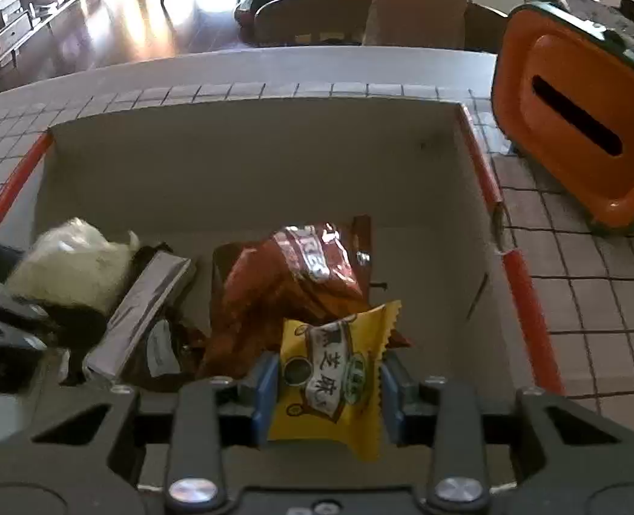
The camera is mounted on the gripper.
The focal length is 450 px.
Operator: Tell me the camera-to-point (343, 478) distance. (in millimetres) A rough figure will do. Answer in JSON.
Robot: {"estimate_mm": 219}
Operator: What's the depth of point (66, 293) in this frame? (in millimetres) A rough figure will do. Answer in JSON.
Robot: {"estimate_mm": 158}
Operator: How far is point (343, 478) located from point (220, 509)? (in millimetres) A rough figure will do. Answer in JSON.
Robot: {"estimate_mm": 187}
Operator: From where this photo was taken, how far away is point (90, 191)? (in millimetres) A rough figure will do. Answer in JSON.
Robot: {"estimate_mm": 304}
